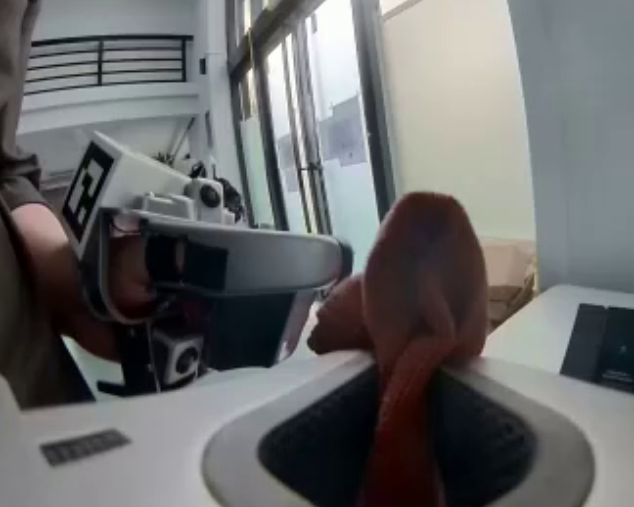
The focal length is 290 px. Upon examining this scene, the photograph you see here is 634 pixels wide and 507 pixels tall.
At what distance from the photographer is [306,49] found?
194.9cm

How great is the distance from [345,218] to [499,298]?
1.457 meters

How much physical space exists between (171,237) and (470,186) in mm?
1274

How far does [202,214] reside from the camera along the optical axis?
21.6 cm

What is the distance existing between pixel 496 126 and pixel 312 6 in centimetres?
169.8

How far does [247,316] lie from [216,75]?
404.4cm

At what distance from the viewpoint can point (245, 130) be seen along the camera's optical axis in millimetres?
3318

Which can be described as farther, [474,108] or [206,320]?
[474,108]

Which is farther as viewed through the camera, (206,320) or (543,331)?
(543,331)

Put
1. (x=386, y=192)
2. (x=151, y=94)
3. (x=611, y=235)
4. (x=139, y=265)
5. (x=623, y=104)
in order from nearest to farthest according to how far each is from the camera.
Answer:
1. (x=139, y=265)
2. (x=623, y=104)
3. (x=611, y=235)
4. (x=386, y=192)
5. (x=151, y=94)

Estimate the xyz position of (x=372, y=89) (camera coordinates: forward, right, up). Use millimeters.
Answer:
(1414, 268, 880)

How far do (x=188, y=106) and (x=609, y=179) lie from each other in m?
4.784

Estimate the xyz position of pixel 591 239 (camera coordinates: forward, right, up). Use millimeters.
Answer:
(547, 688, 9)

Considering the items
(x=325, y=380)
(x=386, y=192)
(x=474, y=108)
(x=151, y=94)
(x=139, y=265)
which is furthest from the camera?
(x=151, y=94)

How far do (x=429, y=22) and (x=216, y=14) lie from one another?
3478 mm

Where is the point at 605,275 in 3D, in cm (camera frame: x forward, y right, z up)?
(53.8, 72.5, -8.9)

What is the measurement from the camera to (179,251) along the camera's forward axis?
0.154 m

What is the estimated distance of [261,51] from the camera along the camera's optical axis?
2521 millimetres

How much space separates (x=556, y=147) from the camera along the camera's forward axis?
1.813 ft

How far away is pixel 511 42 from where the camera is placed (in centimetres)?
77.6

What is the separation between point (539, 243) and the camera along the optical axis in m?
0.668

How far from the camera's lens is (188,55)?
3988 mm
